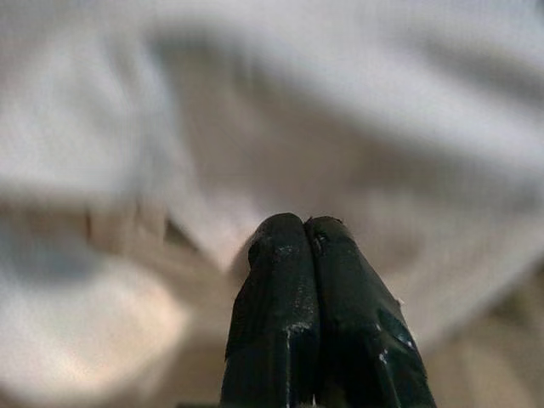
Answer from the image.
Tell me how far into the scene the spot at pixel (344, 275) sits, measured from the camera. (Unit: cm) I'd say 7 cm.
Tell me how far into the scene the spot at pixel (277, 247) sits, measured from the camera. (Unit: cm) I'd say 7 cm.
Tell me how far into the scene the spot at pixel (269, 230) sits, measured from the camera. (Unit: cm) I'd say 8 cm.
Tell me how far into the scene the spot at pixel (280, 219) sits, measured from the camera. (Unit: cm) I'd say 8 cm.
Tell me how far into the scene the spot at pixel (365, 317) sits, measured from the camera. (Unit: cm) I'd say 6 cm.
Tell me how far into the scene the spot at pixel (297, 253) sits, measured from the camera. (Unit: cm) I'd say 7 cm.
